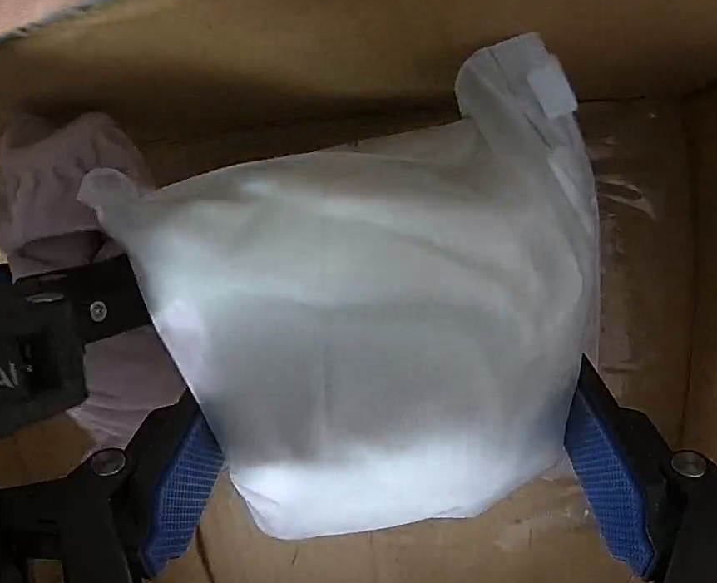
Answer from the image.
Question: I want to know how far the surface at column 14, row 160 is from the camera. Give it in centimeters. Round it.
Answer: 10 cm

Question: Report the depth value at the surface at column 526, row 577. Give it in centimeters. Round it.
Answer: 18 cm

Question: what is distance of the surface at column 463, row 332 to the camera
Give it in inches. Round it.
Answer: 4 in

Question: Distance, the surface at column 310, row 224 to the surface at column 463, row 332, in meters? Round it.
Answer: 0.03 m

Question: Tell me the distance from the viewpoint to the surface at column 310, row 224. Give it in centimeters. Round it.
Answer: 9 cm

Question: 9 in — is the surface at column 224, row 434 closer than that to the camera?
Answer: yes

